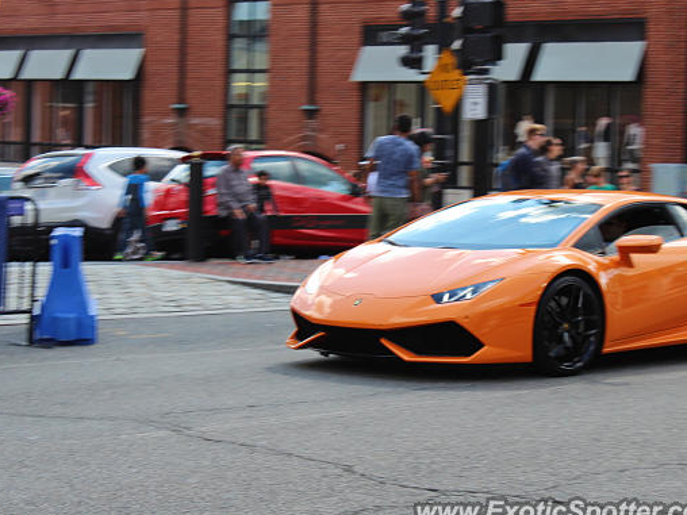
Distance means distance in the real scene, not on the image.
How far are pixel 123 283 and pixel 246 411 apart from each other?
7715 mm

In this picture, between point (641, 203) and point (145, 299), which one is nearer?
point (641, 203)

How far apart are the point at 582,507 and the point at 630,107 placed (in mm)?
21001

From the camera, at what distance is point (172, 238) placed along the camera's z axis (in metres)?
17.6

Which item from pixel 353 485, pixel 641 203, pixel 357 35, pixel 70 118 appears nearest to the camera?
pixel 353 485

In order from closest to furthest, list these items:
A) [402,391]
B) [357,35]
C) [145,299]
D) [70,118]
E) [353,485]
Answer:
[353,485] → [402,391] → [145,299] → [357,35] → [70,118]

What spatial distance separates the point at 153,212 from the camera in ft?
57.3

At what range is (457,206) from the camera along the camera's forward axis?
9.84m

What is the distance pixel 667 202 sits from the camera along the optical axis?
380 inches

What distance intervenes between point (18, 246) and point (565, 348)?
474 cm

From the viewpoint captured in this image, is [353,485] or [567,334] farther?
[567,334]

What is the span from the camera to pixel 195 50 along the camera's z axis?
108 ft

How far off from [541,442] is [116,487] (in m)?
2.15

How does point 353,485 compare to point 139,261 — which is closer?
point 353,485

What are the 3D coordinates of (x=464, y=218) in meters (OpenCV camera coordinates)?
(0.88, -0.29, 9.43)

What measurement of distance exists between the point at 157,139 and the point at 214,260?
55.8 feet

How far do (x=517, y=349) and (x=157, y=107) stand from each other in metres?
26.8

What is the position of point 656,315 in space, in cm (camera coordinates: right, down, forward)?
(217, 40, 899)

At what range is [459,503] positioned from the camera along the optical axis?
5130 mm

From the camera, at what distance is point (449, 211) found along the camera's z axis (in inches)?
385

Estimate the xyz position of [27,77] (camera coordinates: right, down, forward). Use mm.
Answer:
(-9209, -5248, 37367)

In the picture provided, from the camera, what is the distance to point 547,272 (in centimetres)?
827

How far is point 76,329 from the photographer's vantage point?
1028 cm
